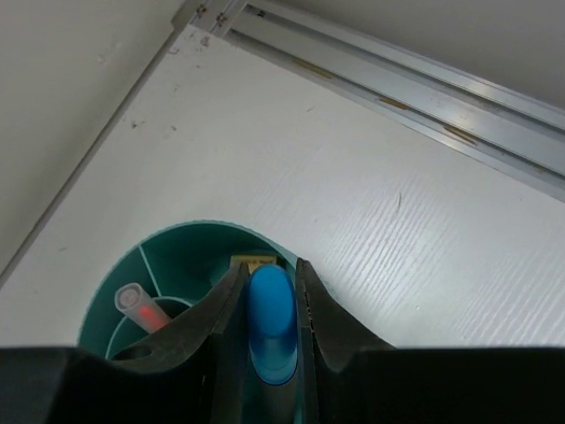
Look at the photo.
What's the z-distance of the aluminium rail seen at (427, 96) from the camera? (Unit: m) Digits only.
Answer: 0.325
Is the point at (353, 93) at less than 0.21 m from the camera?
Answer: No.
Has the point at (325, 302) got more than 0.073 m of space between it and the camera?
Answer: Yes.
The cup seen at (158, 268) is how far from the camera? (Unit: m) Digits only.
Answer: 0.247
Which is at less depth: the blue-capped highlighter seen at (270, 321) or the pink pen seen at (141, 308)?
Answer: blue-capped highlighter
